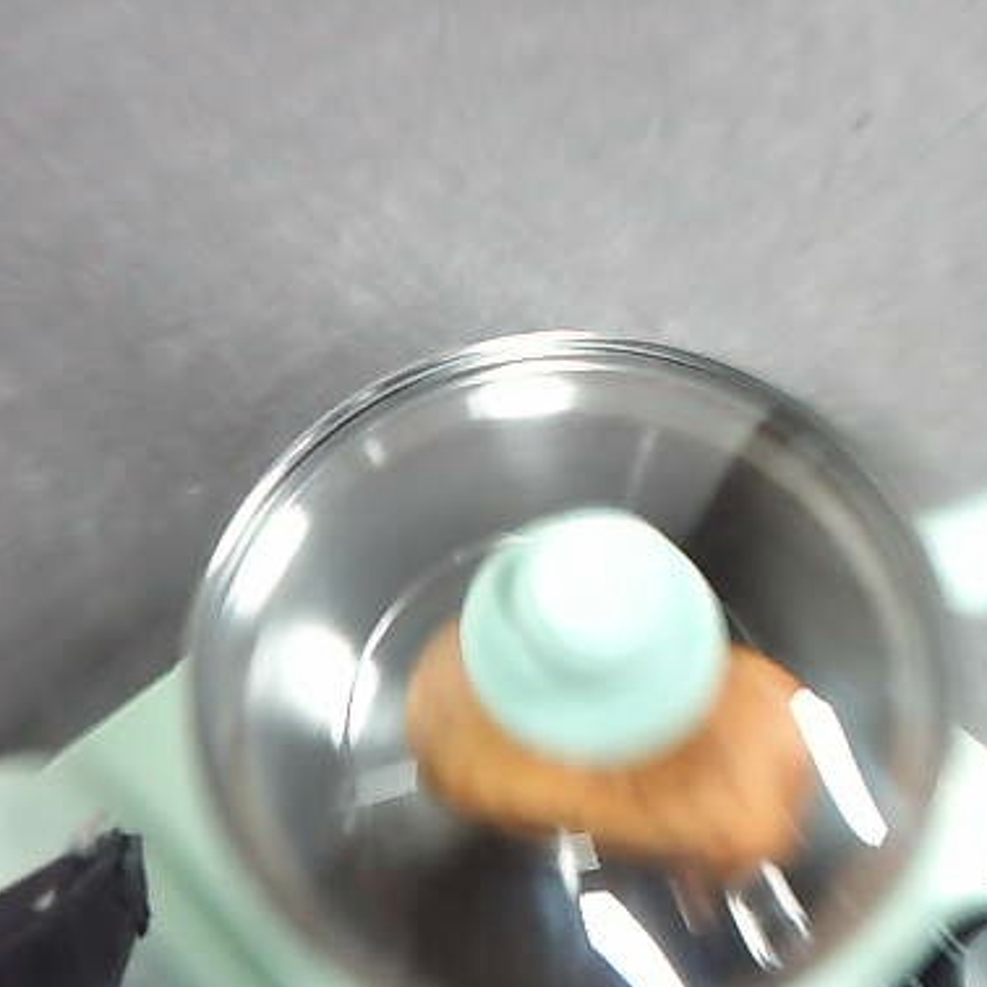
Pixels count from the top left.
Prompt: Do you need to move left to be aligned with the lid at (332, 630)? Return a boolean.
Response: True

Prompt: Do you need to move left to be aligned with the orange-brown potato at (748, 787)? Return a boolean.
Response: False

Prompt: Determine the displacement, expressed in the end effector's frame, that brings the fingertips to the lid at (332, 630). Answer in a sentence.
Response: The fingertips will meet the lid at (332, 630) after a gripper-frame move of 2.2 in to the left, 1.2 in down and 5.3 in forward.

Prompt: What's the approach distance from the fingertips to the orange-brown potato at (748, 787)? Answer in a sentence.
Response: Looking down the gripper's axis, the fingertips are behind the orange-brown potato at (748, 787) by 4.1 in.

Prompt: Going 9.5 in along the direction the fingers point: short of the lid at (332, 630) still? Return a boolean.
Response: False

